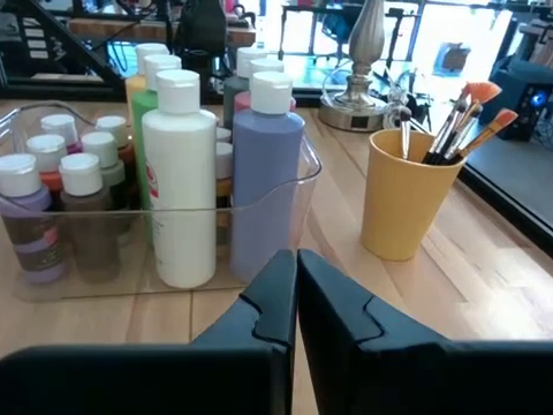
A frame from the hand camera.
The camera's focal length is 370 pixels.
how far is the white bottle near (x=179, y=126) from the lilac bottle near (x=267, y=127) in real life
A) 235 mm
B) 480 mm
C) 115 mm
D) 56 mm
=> D) 56 mm
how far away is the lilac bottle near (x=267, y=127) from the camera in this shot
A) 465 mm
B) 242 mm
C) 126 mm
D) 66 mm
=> B) 242 mm
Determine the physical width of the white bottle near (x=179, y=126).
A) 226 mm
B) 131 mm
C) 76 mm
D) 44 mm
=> D) 44 mm
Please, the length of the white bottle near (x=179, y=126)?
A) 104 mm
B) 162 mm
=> B) 162 mm
